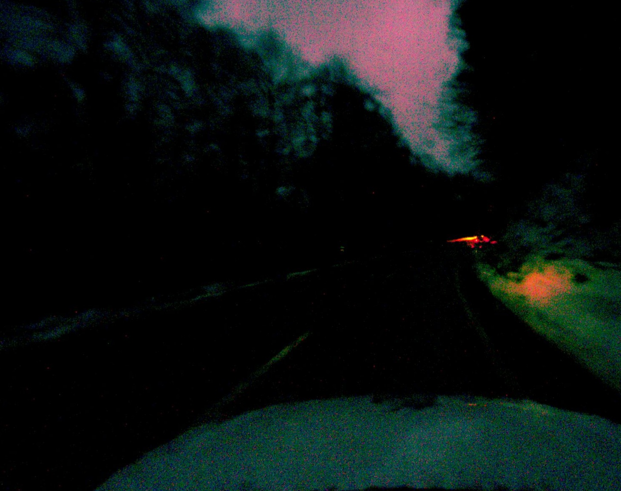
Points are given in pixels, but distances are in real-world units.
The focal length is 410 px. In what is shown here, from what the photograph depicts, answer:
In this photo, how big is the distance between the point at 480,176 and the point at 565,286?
76.7ft

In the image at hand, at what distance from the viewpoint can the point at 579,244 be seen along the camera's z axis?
334 inches

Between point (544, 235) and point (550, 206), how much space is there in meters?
1.50

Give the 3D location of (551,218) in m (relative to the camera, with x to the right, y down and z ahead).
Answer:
(6.89, -0.77, 10.68)

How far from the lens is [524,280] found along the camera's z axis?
377 inches

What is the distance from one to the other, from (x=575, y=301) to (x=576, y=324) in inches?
67.4

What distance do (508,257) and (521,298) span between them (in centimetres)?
364

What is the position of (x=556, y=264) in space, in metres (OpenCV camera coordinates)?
(6.08, 0.47, 9.22)

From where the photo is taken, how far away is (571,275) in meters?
8.73

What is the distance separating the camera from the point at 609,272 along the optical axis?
817cm

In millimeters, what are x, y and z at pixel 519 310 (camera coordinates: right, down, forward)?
(3995, 1238, 7260)

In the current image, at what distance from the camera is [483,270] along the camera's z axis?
1544 centimetres

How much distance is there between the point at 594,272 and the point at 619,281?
27.9 inches

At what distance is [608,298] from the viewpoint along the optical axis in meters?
6.92

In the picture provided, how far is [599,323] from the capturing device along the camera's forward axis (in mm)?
5710

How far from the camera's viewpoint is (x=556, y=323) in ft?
19.9

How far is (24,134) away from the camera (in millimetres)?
13876
